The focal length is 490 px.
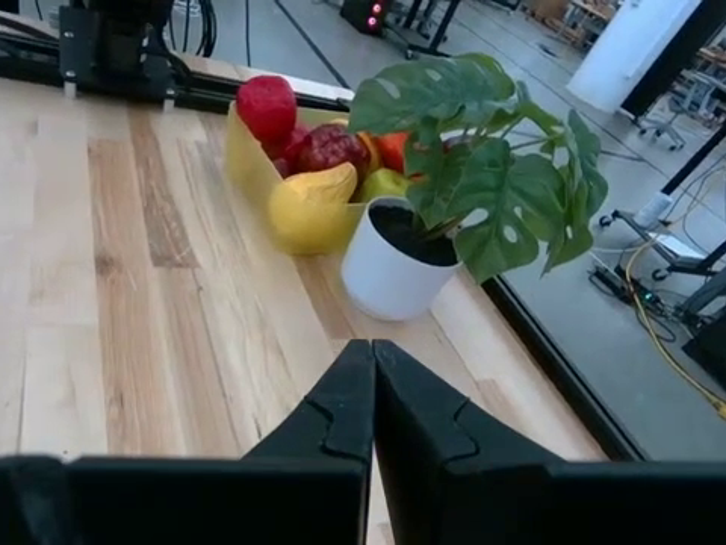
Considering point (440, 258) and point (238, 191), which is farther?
point (238, 191)

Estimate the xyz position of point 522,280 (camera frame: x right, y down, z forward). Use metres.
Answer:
(0.781, 0.041, 2.493)

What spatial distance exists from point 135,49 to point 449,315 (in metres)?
0.461

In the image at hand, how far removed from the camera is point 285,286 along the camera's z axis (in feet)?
1.444

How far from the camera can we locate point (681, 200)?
3.627 m

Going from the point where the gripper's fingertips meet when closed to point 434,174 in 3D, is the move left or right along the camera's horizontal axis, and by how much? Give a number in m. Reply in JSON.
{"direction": "right", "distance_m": 0.047}

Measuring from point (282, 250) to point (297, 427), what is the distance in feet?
1.376

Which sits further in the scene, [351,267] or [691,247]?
[691,247]

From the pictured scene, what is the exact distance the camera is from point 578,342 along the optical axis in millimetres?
2270

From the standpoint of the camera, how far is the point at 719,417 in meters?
2.285

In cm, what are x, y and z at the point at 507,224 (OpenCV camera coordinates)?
(9.5, -3.2, 33.5)

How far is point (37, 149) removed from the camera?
0.437 m

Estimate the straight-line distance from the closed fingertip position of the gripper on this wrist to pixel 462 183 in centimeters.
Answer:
22.9

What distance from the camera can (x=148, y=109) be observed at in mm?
569

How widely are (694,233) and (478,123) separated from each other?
3849mm

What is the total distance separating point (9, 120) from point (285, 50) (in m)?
3.363

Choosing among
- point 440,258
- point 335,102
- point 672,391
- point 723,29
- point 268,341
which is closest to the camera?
point 268,341

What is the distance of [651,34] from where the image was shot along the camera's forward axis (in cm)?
525.9

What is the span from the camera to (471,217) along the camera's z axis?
0.376m

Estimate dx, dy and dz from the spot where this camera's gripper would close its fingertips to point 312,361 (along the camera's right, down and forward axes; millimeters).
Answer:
(-43, 52, 282)

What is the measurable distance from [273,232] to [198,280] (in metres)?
0.103

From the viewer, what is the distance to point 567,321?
2369mm

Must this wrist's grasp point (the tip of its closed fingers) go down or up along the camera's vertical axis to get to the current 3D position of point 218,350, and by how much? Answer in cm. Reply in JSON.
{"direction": "down", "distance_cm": 3.9}

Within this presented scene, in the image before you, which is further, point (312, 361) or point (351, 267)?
point (351, 267)

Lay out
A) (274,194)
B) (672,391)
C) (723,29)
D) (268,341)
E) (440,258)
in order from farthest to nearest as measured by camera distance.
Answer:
(723,29) > (672,391) > (274,194) > (440,258) > (268,341)

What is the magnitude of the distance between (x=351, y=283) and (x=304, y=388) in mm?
115

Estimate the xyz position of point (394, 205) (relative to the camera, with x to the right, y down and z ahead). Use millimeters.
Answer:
(28, -63, 466)
